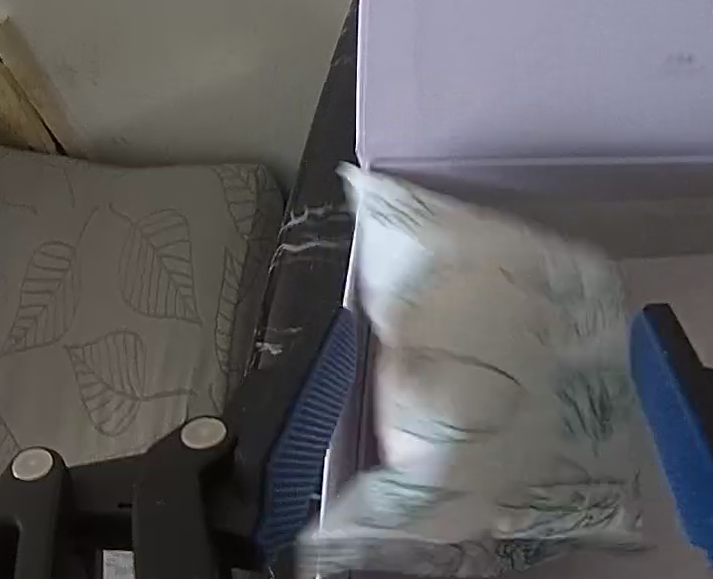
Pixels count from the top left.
### Tell me the distance from the viewpoint to the spot at pixel (x=325, y=275). (Unit: centimetres) A rough figure will do. Digits only.
23

### Find the distance between the spot at pixel (x=566, y=299) and the camera. (Unit: centimetres) A rough figure will do. Digits only.
14

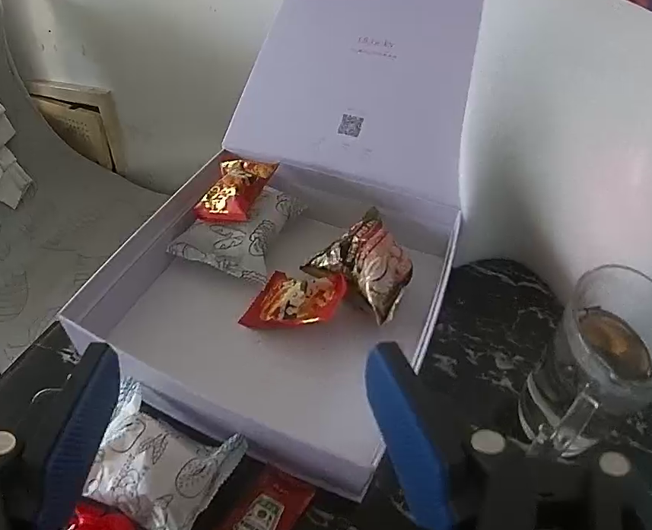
### Tell me the distance from the viewpoint to the spot at pixel (x=329, y=504). (Unit: centimetres) A rough figure will do. Digits only.
26

### Find the distance between the spot at pixel (x=340, y=214) and the camera. (Unit: centimetres) A rough figure will do. Digits only.
41

